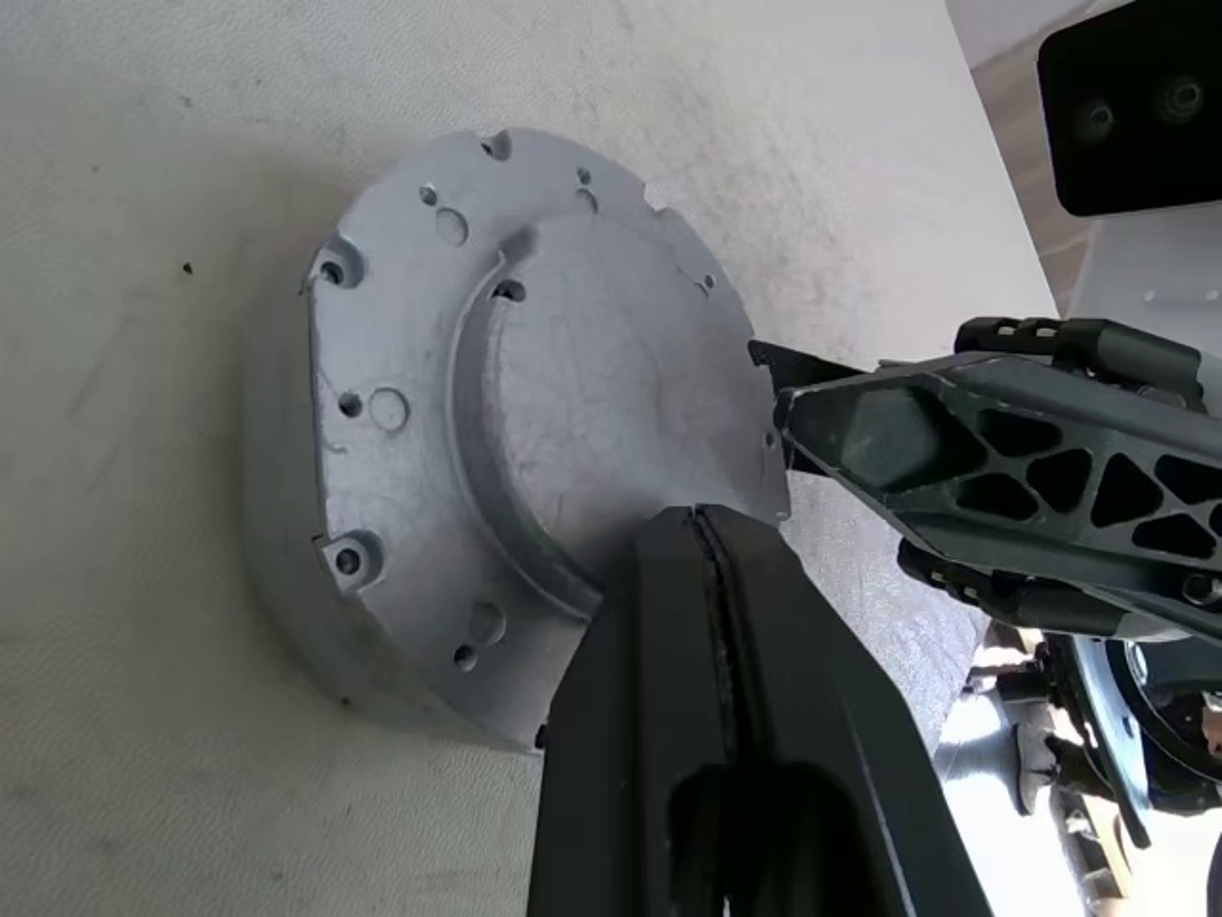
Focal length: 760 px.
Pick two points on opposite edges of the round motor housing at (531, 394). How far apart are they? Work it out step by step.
Real size: about 9.5 cm
Endpoints: (280, 629), (699, 239)
Apparent size = sqrt((699 - 280)^2 + (629 - 239)^2) = 572 px
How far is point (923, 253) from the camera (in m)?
0.34
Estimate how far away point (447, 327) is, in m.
0.10
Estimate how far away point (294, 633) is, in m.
0.10
